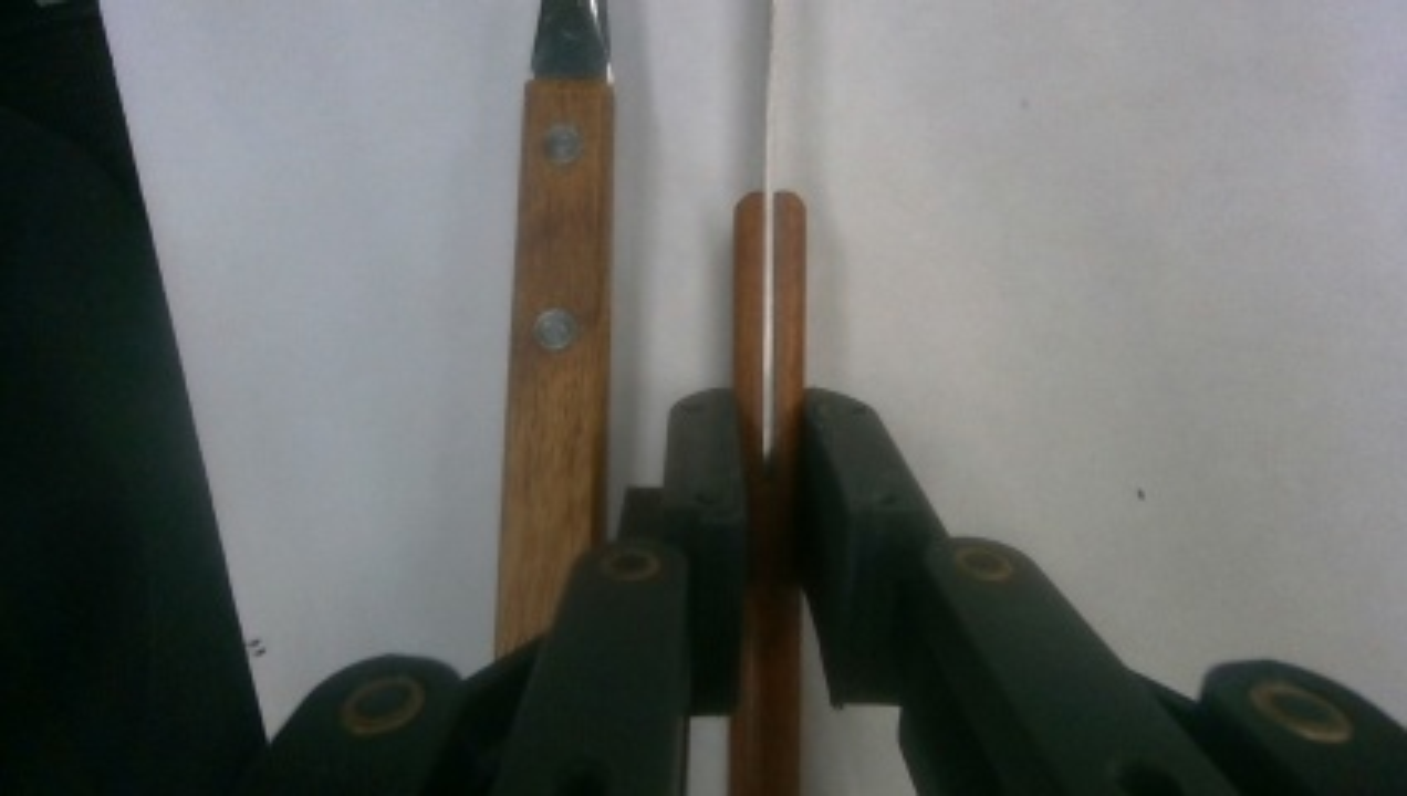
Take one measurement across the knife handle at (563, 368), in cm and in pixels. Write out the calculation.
Real span: about 1.4 cm
Edges: (508, 366), (608, 371)
Span in the image = sqrt((608 - 508)^2 + (371 - 366)^2) = 100 px
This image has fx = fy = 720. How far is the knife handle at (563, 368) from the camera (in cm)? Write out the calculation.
Distance = focal length * real span / span in the image = 720 * 1.4 / 100 = 10.1 cm
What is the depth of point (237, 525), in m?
0.117
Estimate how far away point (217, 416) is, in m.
0.118
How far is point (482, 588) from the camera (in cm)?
11.4
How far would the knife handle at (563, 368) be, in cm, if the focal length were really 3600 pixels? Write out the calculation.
Distance = focal length * real span / span in the image = 3600 * 1.4 / 100 = 50.4 cm
